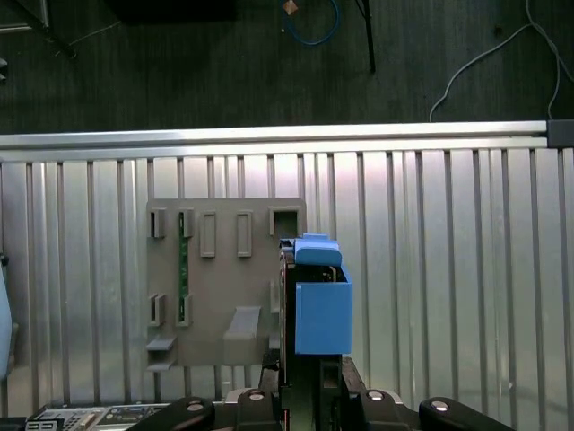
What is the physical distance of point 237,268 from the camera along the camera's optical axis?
453 millimetres

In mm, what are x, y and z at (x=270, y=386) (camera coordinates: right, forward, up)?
(-6, 120, -57)

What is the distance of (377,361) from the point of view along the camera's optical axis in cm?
46.8

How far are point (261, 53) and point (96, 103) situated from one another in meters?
0.620

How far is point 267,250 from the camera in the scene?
455 mm

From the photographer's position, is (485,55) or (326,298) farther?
(485,55)

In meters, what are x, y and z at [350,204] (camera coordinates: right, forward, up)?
(0.083, 0.471, 0.020)

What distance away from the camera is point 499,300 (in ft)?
1.555

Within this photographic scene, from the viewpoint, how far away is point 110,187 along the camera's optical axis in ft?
1.508

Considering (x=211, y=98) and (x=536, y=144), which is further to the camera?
(x=211, y=98)

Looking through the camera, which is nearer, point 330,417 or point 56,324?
point 330,417

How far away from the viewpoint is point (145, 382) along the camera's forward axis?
0.459 m

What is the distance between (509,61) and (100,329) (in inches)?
61.71

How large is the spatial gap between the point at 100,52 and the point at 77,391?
1.220 m

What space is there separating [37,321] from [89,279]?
8.6cm

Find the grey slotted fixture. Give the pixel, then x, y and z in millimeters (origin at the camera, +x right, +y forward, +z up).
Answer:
[225, 270], at (-79, 452, -65)

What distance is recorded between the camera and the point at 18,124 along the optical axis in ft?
4.118

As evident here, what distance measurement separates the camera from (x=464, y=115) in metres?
1.308
